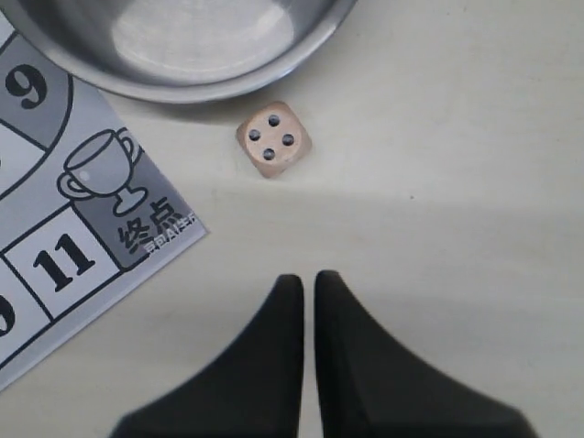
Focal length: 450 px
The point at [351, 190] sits 24.5 cm from the camera.
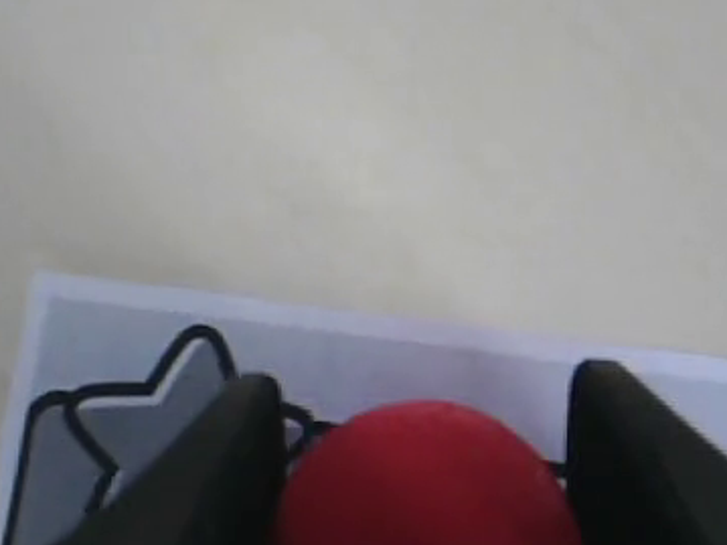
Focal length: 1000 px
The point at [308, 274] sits 16.9 cm from the camera.
